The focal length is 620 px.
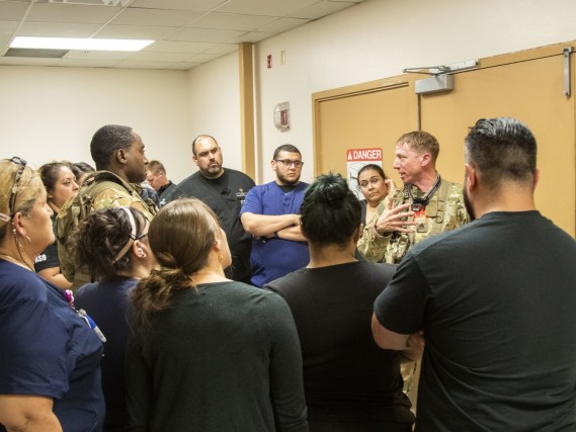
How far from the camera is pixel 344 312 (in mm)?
1721

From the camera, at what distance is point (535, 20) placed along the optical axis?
3325 millimetres

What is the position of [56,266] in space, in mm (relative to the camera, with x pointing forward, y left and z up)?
(3048, 1142, -249)

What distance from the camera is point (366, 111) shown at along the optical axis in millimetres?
4654

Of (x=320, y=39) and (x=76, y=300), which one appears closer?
(x=76, y=300)

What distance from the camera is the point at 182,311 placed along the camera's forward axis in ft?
4.93

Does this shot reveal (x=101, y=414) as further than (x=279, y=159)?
No

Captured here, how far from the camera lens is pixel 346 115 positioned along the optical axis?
15.9 ft

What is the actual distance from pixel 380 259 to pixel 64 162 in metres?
1.97

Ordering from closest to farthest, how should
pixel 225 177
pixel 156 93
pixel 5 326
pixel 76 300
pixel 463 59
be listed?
pixel 5 326 < pixel 76 300 < pixel 463 59 < pixel 225 177 < pixel 156 93

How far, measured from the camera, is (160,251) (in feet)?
5.16

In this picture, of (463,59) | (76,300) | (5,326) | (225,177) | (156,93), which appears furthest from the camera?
(156,93)

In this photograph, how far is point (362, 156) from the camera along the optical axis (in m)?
4.72

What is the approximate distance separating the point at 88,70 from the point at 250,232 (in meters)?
4.40

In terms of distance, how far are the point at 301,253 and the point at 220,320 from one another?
2352mm

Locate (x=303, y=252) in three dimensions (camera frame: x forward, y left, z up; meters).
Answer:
(3.83, -0.09, -0.23)

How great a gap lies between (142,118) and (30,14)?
9.50 feet

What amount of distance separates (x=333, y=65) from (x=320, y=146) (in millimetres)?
671

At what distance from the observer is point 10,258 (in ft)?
5.09

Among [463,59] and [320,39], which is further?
[320,39]

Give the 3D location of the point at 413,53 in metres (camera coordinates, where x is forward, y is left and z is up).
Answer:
(4.18, -0.85, 1.10)

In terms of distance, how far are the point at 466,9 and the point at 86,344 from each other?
3.14 metres

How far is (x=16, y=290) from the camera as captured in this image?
4.72 ft
